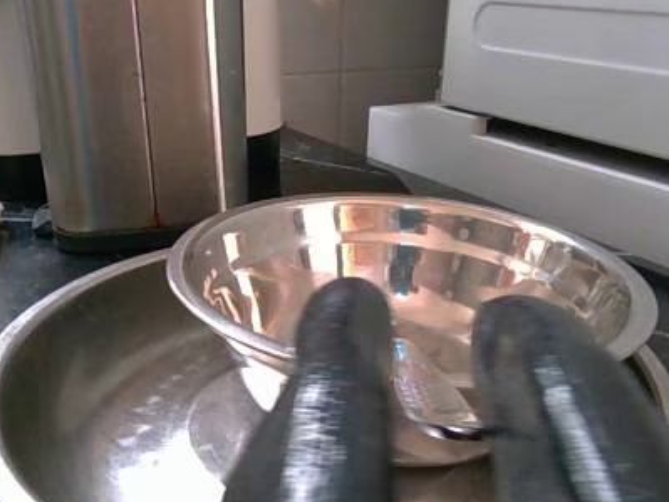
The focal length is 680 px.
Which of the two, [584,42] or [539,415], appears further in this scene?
[584,42]

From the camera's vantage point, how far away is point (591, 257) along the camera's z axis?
0.22 meters

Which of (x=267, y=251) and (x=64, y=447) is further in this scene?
(x=267, y=251)

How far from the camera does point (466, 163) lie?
53.5 centimetres

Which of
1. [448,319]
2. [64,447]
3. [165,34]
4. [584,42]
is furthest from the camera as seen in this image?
[584,42]

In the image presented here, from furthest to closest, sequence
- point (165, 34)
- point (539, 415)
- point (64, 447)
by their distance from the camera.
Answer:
point (165, 34) > point (64, 447) > point (539, 415)

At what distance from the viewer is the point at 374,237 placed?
0.25m

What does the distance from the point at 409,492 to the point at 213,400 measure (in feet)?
0.24

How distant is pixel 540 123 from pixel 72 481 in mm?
396

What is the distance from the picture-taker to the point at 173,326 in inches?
9.80

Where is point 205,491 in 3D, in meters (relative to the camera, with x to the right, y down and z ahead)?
(-0.036, 0.068, 0.185)

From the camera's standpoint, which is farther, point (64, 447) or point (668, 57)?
point (668, 57)

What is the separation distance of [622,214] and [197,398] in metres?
0.31

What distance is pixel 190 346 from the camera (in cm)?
24.4

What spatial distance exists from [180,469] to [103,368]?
0.161ft

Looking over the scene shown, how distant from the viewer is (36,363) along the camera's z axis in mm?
199

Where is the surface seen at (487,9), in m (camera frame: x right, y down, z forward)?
(0.113, -0.177, 0.509)

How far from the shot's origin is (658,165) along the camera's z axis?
41.8cm

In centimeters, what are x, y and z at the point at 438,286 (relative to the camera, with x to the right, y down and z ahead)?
(3.8, 1.3, 24.5)

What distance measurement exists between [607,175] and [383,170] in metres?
0.17

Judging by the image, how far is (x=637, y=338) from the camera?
0.18m

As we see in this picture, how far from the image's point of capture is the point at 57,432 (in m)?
0.19

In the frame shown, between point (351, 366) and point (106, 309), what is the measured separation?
0.18 metres
